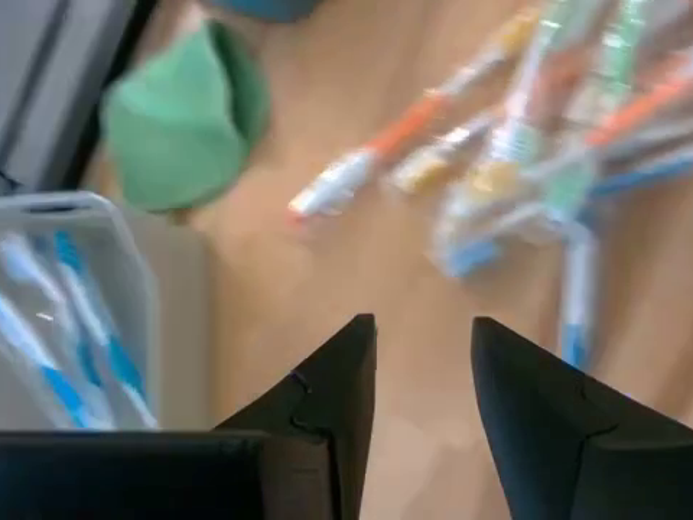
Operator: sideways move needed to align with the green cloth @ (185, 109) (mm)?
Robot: Around 134 millimetres to the left.
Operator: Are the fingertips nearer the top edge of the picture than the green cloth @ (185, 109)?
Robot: No.
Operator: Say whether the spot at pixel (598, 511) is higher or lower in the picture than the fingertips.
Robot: The spot at pixel (598, 511) is lower in the picture.
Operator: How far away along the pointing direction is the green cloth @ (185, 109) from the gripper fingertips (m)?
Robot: About 0.214 metres, forward only.
